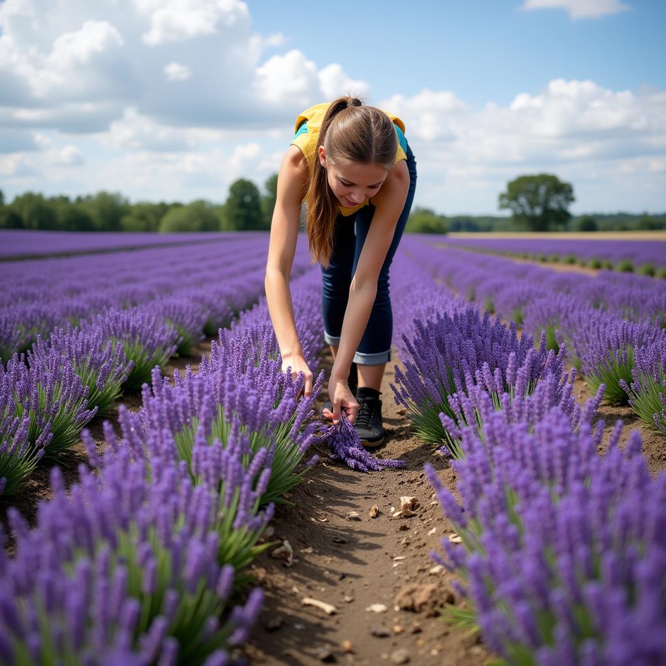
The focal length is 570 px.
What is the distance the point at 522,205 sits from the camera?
246 feet

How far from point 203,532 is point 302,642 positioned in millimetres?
463

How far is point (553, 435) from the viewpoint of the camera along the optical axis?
1351mm

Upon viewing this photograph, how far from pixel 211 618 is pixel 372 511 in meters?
1.23

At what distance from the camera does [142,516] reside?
1.10 meters

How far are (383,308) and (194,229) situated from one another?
59.0 m

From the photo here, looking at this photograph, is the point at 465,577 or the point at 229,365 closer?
the point at 465,577

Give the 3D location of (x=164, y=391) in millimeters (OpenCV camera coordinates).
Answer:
(-520, 180, 1751)

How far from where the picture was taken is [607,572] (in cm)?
90

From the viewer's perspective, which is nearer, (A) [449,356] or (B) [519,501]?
(B) [519,501]

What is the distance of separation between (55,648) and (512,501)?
994 millimetres

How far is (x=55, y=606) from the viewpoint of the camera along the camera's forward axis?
3.03ft

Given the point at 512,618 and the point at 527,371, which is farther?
the point at 527,371

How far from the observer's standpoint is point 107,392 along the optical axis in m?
3.23

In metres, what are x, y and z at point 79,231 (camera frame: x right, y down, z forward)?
(-20.46, -8.22, 45.72)

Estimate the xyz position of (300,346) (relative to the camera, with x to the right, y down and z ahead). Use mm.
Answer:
(-143, 58, 2461)

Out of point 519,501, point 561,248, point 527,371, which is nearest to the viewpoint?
point 519,501

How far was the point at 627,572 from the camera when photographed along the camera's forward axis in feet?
3.23

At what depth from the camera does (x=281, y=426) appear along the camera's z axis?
2.09 metres

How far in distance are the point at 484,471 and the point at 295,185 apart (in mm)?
1655

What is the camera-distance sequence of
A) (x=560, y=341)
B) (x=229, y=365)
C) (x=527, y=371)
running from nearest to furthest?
(x=527, y=371), (x=229, y=365), (x=560, y=341)

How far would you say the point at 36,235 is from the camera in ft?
81.0

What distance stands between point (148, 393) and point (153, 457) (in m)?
0.31
